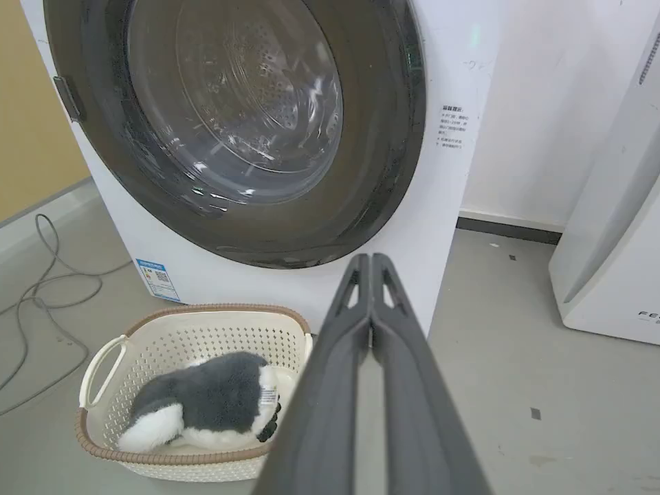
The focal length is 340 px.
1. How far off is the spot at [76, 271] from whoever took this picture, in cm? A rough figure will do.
Somewhere near 92 centimeters.
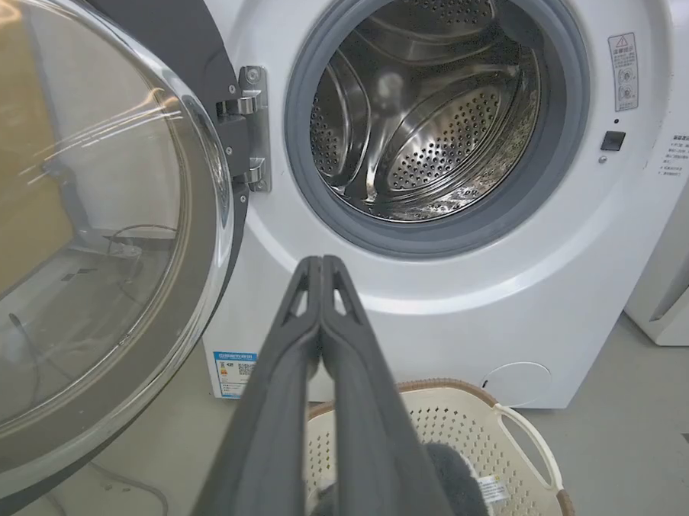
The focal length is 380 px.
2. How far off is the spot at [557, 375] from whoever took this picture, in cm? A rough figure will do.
Somewhere near 60 centimeters.
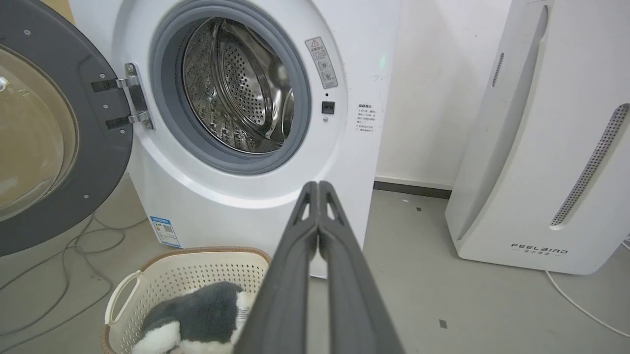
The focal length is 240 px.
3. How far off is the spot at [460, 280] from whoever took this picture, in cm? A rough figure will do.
Somewhere near 67 centimeters.
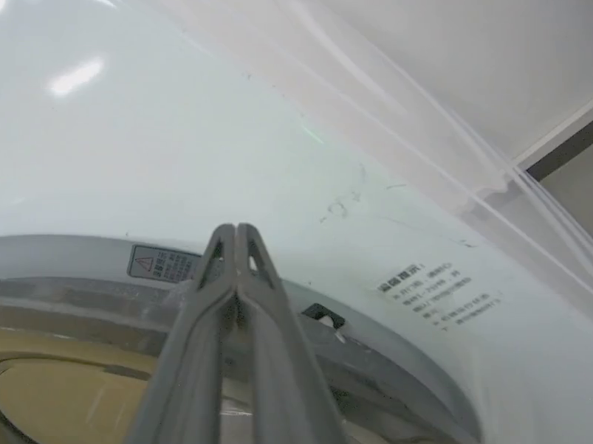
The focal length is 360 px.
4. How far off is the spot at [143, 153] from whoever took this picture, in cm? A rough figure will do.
Somewhere near 13 centimeters.
